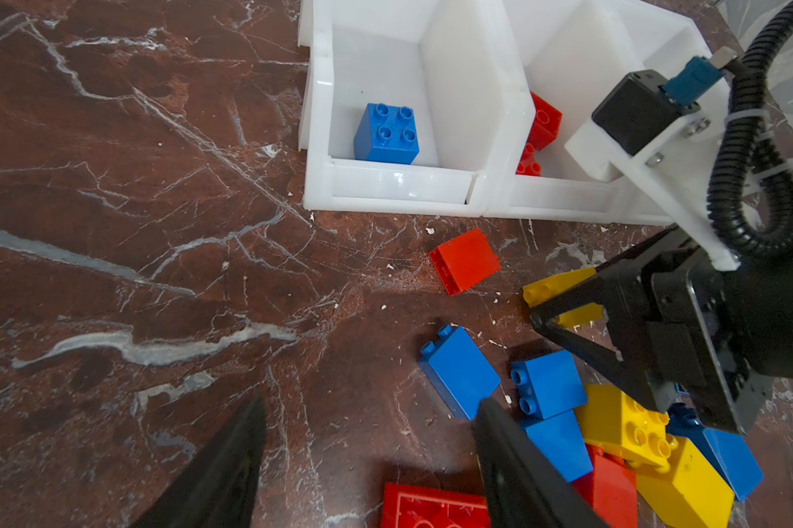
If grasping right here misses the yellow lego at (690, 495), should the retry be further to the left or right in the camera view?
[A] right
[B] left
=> A
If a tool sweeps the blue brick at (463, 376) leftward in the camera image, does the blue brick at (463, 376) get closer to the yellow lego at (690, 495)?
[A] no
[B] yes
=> A
